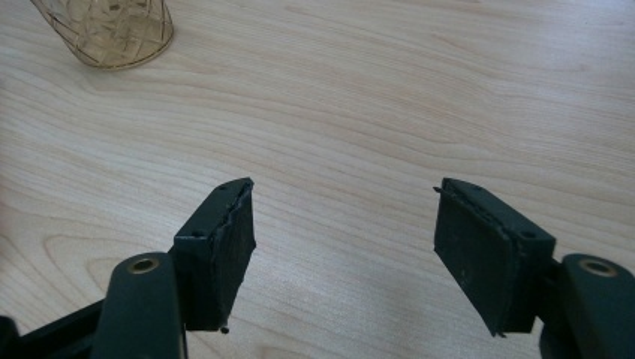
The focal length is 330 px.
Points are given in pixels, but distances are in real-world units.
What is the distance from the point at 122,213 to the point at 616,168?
0.250 m

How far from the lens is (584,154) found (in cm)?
17.1

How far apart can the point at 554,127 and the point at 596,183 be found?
38 millimetres

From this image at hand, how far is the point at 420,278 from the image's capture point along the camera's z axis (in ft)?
0.452

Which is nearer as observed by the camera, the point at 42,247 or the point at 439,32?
the point at 42,247

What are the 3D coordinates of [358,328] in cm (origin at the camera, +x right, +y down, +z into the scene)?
(1.6, 5.9, 12.8)

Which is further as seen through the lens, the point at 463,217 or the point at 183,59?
the point at 183,59

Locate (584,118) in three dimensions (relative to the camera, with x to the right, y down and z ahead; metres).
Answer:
(0.153, -0.034, 0.184)

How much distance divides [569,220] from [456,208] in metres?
0.102

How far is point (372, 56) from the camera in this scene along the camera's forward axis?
222 millimetres

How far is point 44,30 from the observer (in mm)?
255

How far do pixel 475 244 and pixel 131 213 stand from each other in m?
0.153

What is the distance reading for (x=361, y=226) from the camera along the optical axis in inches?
5.99

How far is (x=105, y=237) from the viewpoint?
6.02 inches

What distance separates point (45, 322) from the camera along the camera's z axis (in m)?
0.132

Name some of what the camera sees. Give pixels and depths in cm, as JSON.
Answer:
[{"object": "mug", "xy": [104, 29], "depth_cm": 20.5}]

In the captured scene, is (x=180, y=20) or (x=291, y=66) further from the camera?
(x=180, y=20)

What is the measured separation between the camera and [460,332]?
0.125m
